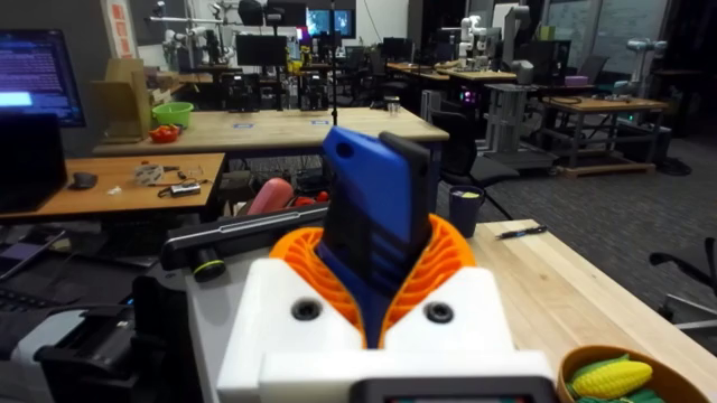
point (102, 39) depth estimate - 2.61 m
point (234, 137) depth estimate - 2.26 m
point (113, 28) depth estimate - 2.71 m
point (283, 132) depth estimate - 2.36 m
